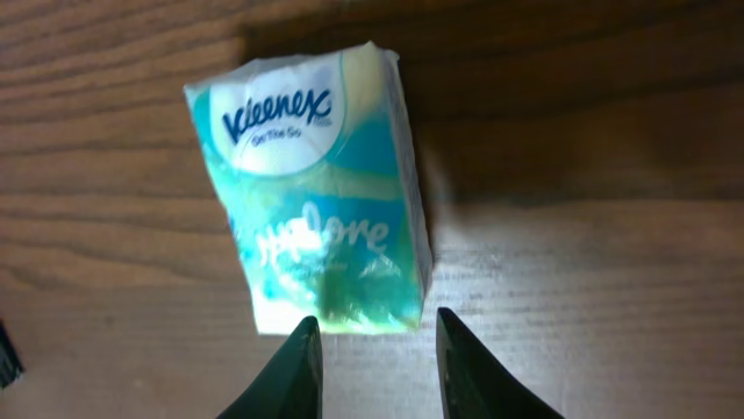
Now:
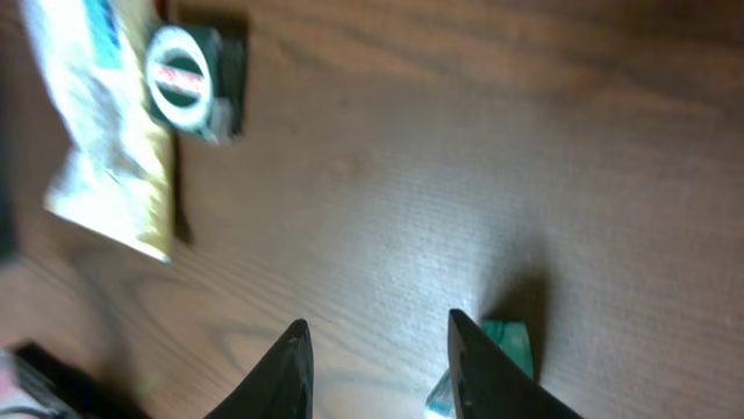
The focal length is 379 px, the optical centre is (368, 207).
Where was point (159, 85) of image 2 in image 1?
out of view
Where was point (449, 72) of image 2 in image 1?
[193, 273]
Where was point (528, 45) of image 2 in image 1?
hidden
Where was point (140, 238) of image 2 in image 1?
out of view
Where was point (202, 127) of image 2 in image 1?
out of view
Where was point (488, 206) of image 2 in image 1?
hidden
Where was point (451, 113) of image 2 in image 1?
[217, 314]
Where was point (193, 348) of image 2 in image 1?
out of view
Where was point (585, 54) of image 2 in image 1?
hidden
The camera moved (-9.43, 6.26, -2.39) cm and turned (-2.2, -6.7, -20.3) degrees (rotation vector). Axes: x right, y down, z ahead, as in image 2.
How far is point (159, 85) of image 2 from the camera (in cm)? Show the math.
Match in image 1: out of view, so can't triangulate
Depth by eye ~ 23.7 cm
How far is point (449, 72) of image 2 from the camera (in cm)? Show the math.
Match in image 1: (193, 273)
Lens distortion: small
Corrected for the turn = (193, 273) rotated by (2.2, 6.7, 20.3) degrees = (235, 202)
Shift in x = 235 - 449 = -214 px
Pixels from centre = 235 - 368 = -133 px
Depth = (focal length * move right - pixels from centre * move ahead) / shift = (379 * (-9.43) - (-133) * (-2.39)) / (-214) = (-3573.97 - 317.87) / (-214) = -3891.84 / (-214) = 18.2 cm
